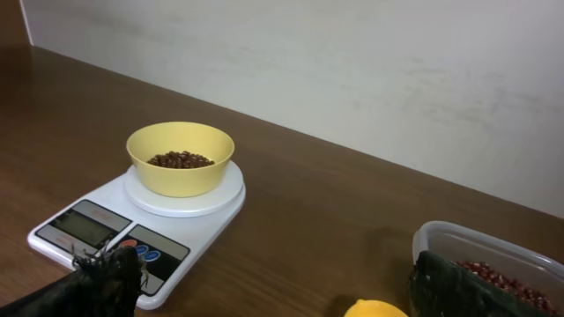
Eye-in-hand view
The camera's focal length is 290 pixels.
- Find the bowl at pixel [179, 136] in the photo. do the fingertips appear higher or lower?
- Lower.
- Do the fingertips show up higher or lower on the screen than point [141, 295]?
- Higher.
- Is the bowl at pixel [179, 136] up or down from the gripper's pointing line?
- Down.
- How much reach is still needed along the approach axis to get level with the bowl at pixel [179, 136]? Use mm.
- Approximately 289 millimeters.
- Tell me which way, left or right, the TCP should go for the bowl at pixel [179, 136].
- Left.
